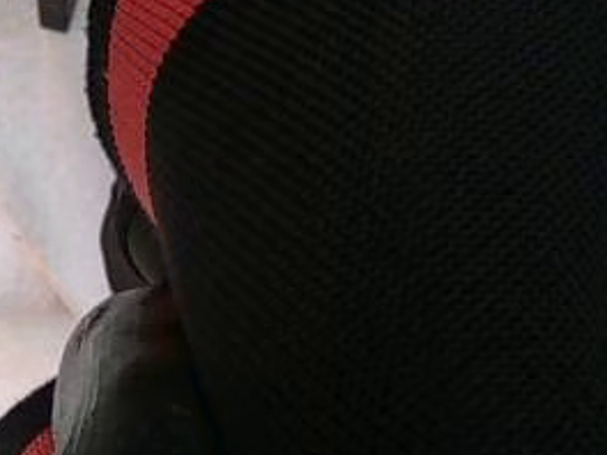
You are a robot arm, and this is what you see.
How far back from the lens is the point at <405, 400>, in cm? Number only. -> 5.7
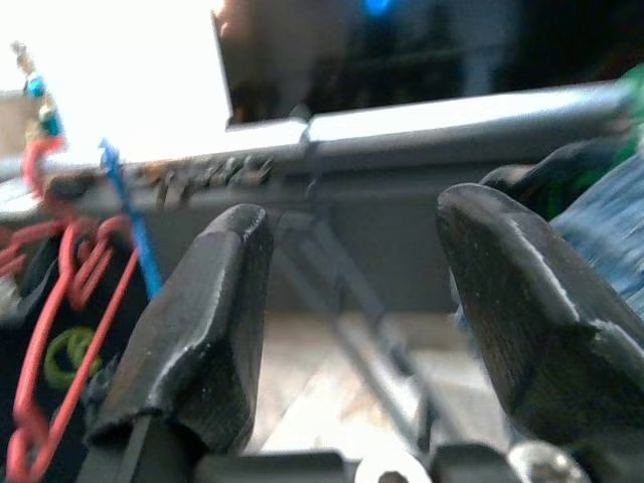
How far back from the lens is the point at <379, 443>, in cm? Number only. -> 95.9
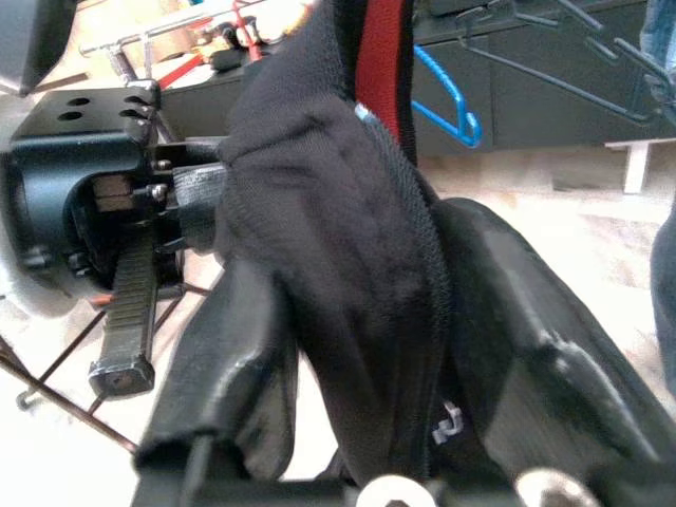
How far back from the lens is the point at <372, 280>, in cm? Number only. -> 7.1
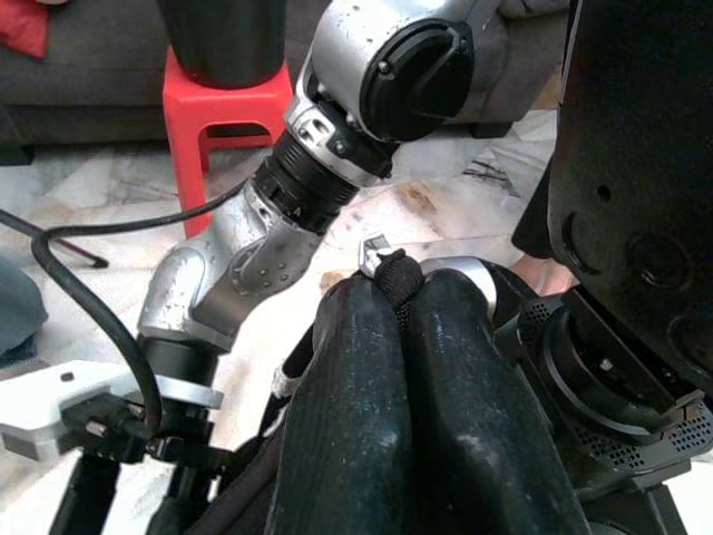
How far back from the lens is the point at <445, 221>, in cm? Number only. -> 117.0
